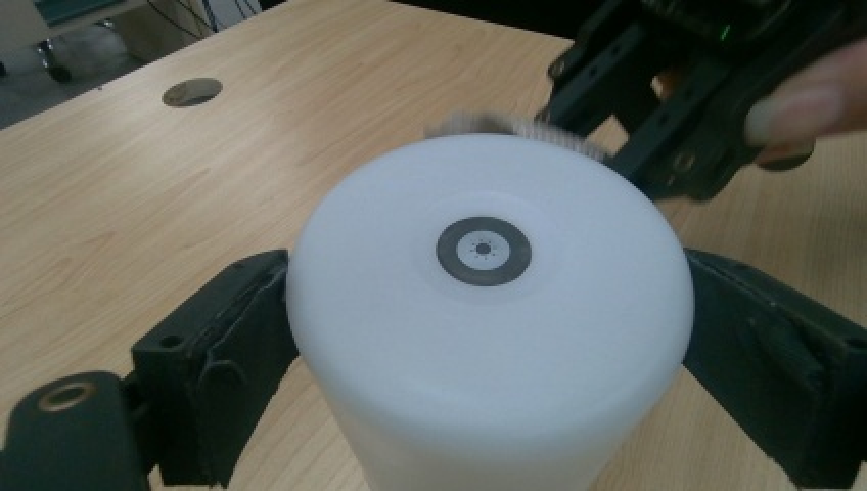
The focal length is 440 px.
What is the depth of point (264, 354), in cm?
7.7
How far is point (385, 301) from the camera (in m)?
0.07
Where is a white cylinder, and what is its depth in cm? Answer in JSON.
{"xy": [489, 297], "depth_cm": 7.1}
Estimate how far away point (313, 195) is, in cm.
28.3
